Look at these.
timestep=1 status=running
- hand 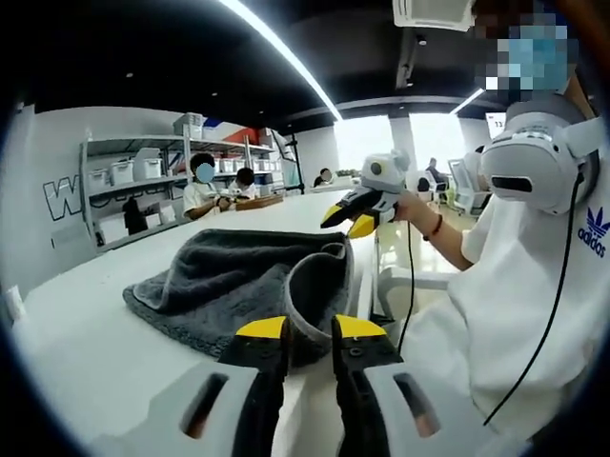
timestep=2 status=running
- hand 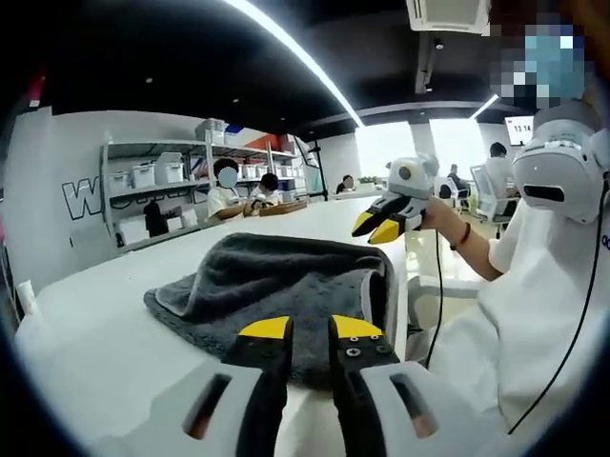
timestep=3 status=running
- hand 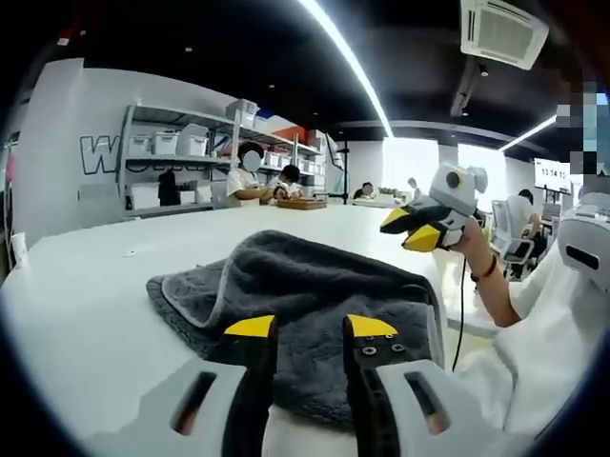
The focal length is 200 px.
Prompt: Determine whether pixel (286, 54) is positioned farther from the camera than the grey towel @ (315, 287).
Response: Yes.

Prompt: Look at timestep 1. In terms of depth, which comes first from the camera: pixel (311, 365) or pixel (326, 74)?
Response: Pixel (311, 365).

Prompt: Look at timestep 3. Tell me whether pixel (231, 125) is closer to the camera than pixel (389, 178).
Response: Yes.

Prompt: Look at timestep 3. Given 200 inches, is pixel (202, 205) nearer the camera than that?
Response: Yes.

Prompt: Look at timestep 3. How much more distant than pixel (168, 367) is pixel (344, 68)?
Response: About 87.7 inches.

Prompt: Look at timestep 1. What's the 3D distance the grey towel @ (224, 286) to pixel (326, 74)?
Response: About 158.0 inches.

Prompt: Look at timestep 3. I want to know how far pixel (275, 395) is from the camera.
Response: About 3.8 inches.

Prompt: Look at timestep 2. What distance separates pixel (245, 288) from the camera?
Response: About 9.0 inches.

